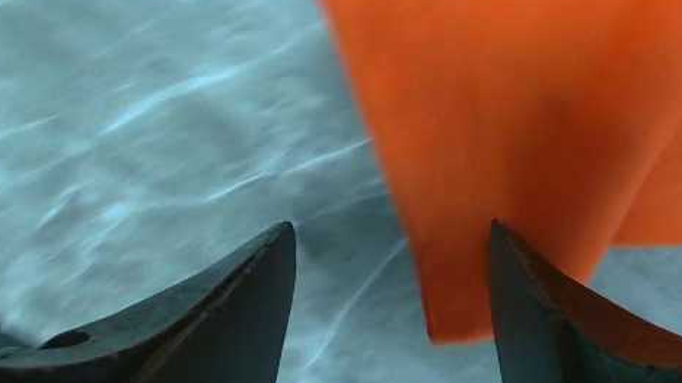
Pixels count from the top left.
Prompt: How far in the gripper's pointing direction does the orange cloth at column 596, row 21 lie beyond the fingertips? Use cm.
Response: Approximately 2.6 cm

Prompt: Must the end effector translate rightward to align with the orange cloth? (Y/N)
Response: Y

